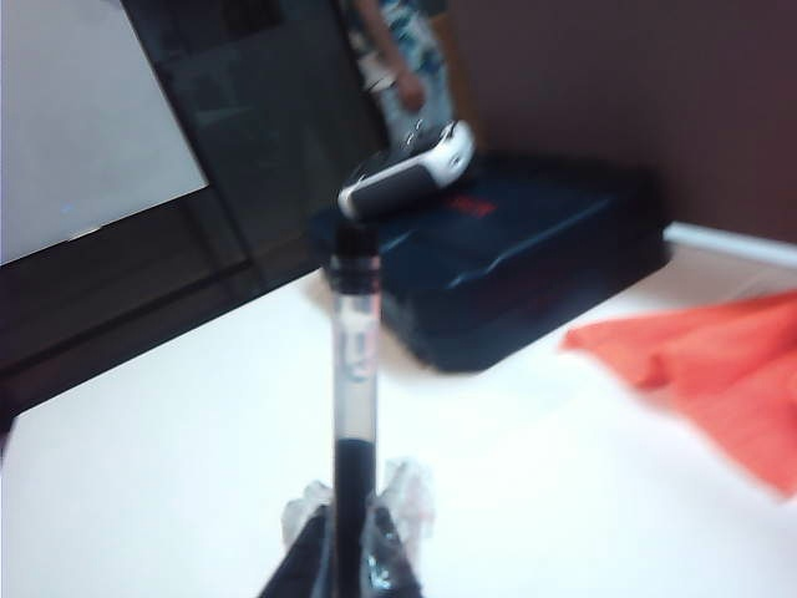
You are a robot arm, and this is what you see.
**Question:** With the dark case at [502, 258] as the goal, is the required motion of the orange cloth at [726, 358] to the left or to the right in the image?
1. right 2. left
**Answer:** 2. left

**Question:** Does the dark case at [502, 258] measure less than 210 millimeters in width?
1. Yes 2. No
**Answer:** 2. No

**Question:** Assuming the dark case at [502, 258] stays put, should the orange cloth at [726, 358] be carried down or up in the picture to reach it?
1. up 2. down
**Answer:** 1. up

